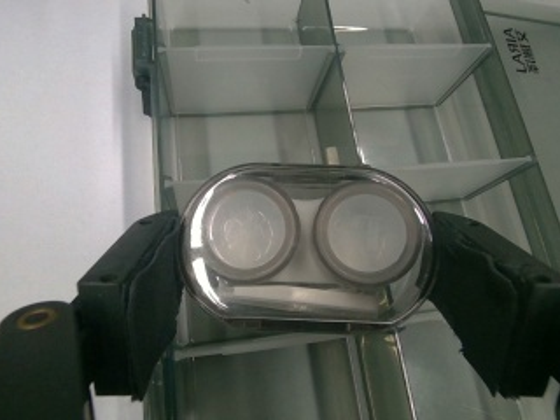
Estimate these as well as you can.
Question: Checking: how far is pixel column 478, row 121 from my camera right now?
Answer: Roughly 7.0 in.

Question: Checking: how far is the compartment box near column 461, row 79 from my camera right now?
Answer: Roughly 6.4 in.

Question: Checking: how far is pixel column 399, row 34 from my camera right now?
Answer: Roughly 7.8 in.

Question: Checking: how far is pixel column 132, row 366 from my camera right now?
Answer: Roughly 2.6 in.

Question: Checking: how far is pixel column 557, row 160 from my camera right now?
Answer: Roughly 7.1 in.

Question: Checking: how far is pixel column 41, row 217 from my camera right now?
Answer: Roughly 5.6 in.

